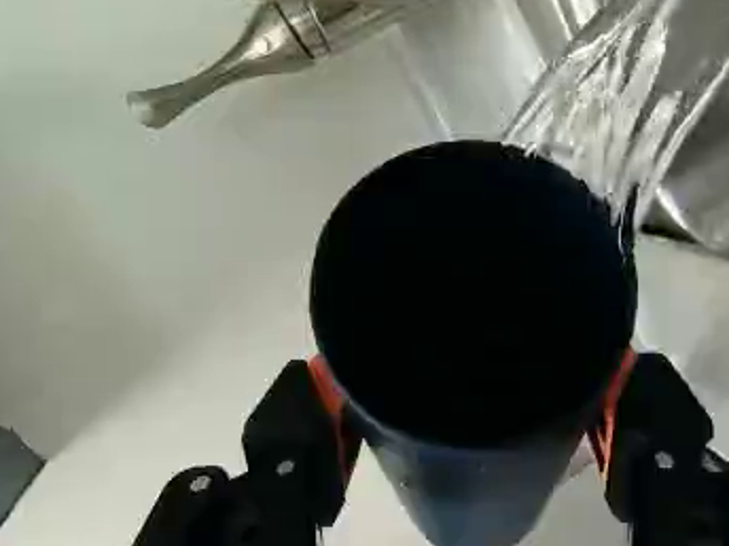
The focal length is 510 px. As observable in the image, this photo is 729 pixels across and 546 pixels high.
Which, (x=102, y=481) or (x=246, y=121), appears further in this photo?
(x=102, y=481)

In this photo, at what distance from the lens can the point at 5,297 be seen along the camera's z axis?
1.509 ft

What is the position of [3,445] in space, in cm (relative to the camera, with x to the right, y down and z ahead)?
(-28.7, 13.9, 48.4)

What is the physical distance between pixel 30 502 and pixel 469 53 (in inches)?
21.33

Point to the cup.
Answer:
[475,301]

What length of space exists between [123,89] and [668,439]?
0.444 m

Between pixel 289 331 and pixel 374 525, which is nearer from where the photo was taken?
pixel 289 331

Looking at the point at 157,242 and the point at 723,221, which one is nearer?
the point at 723,221

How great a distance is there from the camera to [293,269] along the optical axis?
48.0cm

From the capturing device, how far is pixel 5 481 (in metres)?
0.462

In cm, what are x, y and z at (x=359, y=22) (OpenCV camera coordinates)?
(-0.3, -16.1, 32.5)

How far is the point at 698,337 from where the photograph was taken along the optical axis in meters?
0.372

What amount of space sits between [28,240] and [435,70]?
1.140 ft

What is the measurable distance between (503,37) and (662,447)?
39.1 cm

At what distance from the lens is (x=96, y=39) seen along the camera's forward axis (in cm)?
41.7

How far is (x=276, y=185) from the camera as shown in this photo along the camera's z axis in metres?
0.460

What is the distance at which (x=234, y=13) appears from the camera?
0.422m

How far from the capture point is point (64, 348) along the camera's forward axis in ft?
1.559
